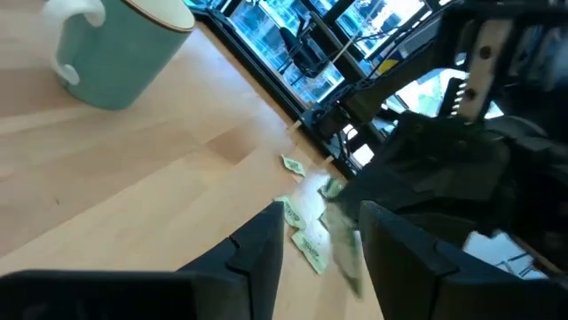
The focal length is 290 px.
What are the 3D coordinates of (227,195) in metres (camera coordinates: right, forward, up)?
(-0.071, 0.348, -0.039)

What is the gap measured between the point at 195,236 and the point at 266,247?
0.228m

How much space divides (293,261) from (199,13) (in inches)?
21.40

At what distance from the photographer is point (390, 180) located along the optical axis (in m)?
0.148

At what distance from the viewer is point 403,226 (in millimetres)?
80

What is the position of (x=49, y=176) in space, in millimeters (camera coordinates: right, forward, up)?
(-180, 216, -10)

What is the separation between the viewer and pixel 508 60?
0.142 metres

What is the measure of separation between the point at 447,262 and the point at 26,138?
0.288m

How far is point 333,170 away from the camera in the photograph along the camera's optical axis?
0.655 m

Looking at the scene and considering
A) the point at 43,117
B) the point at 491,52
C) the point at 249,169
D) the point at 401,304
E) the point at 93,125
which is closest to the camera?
the point at 401,304

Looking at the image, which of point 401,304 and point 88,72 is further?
point 88,72

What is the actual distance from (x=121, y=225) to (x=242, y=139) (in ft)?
0.810

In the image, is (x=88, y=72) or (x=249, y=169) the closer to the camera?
(x=88, y=72)

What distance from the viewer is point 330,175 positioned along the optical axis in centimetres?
62.0

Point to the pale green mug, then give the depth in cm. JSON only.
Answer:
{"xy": [116, 50], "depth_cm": 24.4}

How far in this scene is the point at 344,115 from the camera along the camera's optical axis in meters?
0.636

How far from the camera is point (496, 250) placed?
3014mm

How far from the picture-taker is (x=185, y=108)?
15.52 inches
